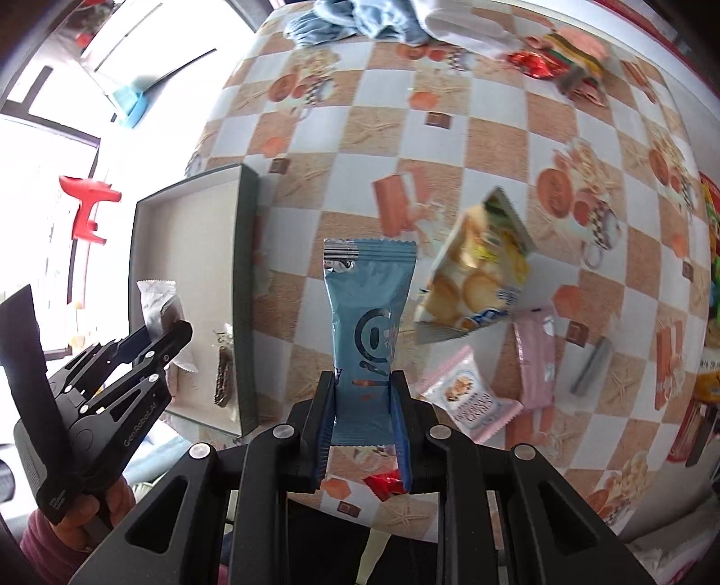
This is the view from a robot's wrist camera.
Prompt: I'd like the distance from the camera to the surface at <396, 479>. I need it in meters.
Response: ~0.237 meters.

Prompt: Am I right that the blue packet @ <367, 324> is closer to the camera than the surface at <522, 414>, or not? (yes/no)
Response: Yes.

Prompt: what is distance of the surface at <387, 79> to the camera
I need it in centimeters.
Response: ~23.6 centimeters.

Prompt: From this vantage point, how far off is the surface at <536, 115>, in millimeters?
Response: ~198 millimeters.

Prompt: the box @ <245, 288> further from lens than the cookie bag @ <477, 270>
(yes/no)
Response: Yes.

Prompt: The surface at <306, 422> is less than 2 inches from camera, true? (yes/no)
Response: No.

